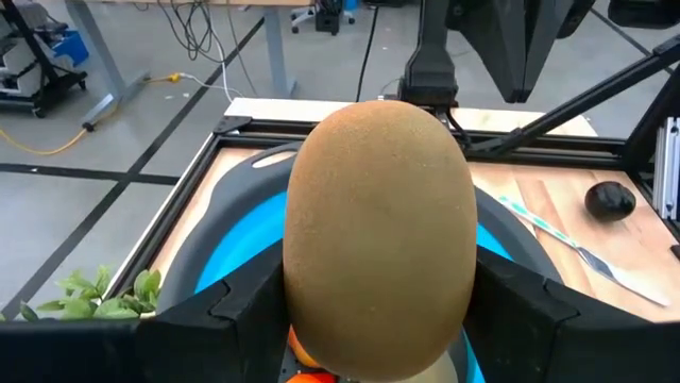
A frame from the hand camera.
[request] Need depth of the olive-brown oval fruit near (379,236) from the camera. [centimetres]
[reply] 7.0 cm
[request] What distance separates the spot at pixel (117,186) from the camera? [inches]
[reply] 71.7 in
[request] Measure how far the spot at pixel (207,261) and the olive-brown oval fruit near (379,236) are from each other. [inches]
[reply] 6.0 in
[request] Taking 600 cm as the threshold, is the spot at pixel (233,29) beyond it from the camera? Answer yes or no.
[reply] no
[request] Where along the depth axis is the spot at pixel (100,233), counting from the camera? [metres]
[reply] 1.591 m
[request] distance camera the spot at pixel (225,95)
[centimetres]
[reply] 250.9 cm
